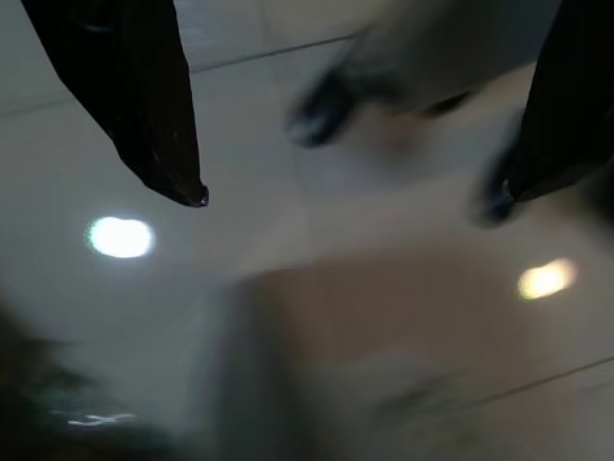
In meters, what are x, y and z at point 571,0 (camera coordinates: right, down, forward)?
(0.043, -0.037, 0.085)

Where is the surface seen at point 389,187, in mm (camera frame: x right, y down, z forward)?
(130, -67, 828)

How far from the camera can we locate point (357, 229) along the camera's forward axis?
2.759 feet

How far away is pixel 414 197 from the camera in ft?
2.727

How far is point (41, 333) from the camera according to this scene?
86.2 centimetres

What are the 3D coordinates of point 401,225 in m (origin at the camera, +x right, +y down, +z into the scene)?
(0.151, -0.008, 0.841)

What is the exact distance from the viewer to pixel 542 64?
0.096m

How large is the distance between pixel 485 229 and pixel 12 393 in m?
0.814

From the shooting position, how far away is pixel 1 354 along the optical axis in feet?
2.819

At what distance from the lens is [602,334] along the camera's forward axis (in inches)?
33.01

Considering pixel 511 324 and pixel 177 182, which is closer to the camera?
pixel 177 182

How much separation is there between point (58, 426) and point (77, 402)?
50 mm

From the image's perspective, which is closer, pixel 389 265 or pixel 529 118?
pixel 529 118

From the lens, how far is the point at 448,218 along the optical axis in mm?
836

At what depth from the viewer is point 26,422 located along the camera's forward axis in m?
0.873

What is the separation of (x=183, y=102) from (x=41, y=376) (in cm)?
92.3

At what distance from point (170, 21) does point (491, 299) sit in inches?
33.42

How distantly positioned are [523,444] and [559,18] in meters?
0.935

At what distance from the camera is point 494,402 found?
86.1cm

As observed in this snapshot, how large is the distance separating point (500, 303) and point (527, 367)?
4.51 inches

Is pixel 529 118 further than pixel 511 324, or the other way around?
pixel 511 324
